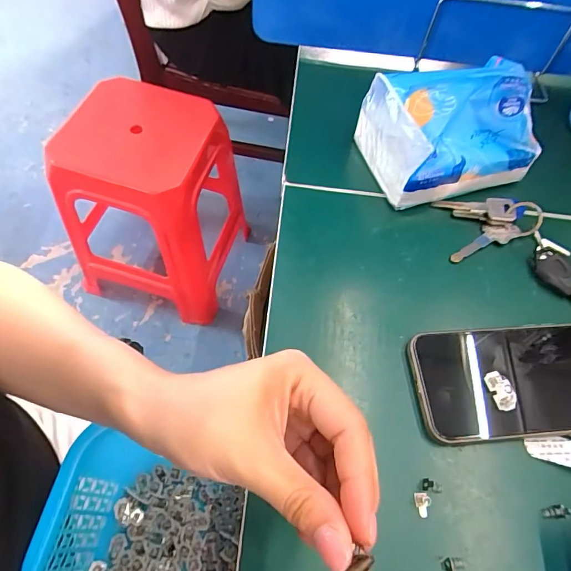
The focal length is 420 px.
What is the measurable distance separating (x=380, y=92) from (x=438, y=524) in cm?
32.9

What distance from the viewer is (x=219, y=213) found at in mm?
1228

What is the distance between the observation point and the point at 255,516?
0.252 metres

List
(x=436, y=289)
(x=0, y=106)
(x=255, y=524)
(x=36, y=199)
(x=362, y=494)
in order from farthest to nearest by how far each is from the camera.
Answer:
1. (x=0, y=106)
2. (x=36, y=199)
3. (x=436, y=289)
4. (x=255, y=524)
5. (x=362, y=494)

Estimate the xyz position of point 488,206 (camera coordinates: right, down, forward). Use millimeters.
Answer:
(184, -72, 381)

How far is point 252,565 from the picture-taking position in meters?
0.237

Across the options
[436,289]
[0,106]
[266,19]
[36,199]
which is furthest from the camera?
[0,106]

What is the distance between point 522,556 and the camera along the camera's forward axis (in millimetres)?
255

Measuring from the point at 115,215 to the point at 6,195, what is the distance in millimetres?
374

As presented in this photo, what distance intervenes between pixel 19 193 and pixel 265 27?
1104 millimetres

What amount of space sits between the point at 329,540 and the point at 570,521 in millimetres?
198

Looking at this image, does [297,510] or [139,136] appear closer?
[297,510]

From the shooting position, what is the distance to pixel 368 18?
1.492ft

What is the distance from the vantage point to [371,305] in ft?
1.088

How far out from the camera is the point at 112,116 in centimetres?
81.8

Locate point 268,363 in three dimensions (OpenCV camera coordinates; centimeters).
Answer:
(-0.8, 3.8, 20.2)

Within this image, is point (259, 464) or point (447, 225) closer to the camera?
point (259, 464)

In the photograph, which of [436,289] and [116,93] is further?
[116,93]

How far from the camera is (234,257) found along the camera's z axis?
3.892 ft

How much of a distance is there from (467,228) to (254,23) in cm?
32.2

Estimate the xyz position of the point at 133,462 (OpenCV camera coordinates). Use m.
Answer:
(-0.133, 0.155, 0.370)

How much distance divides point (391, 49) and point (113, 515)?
0.543 m

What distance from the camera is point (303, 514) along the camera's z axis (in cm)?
16.8
